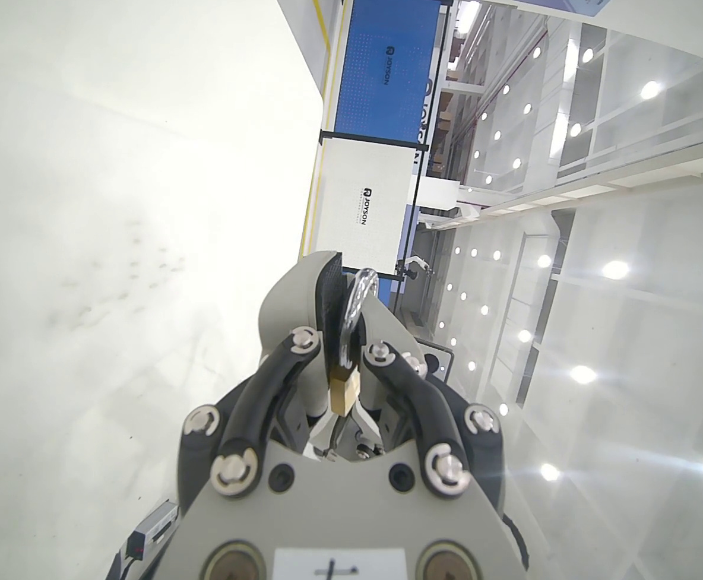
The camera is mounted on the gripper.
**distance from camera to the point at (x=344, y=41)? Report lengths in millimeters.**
2491

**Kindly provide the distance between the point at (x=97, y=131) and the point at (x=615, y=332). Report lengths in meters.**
5.471

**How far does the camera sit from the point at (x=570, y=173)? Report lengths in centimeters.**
443.8

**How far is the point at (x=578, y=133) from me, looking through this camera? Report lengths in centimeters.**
432.5

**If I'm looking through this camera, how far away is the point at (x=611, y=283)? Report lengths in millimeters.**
4039

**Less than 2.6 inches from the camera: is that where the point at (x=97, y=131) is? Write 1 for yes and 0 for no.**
0

